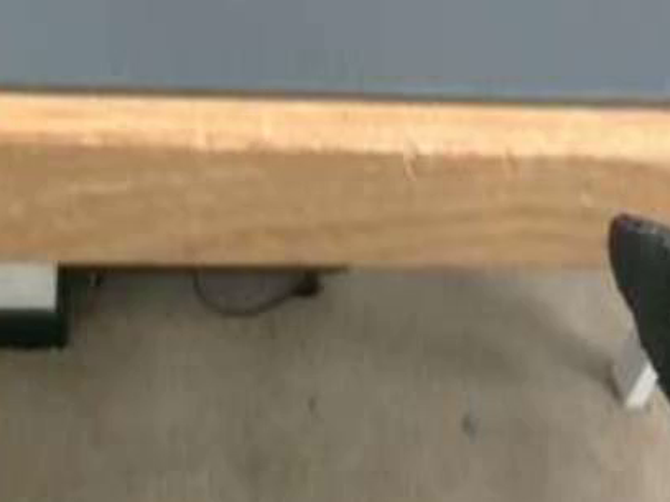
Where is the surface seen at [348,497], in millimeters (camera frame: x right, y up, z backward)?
(13, -228, -1018)

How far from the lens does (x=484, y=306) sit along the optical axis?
4.216 ft

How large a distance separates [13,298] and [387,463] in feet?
1.665

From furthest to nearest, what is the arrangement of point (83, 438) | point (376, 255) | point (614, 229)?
1. point (83, 438)
2. point (376, 255)
3. point (614, 229)

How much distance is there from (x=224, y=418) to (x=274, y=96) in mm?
934

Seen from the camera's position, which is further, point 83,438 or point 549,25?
point 83,438

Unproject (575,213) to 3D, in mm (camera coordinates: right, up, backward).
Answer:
(43, 5, -154)

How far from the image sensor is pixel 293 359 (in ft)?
3.711

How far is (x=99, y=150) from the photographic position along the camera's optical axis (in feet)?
0.414

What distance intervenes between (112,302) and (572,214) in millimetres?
1032

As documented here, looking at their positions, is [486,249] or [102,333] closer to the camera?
[486,249]

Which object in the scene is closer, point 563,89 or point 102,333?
point 563,89

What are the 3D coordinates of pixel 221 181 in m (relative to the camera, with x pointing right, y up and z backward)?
(-0.019, 0.009, -0.134)

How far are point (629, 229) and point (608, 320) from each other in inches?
49.81

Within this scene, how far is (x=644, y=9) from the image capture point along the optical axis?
0.182 meters

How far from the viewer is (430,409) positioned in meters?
1.135

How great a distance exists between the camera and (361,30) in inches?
6.16

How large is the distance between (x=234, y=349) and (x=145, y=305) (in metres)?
0.137

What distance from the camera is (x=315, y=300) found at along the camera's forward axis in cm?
121.4

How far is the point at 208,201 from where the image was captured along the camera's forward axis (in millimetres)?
135

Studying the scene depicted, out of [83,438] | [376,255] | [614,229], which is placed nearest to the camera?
[614,229]

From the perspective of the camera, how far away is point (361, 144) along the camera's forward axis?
0.138 m
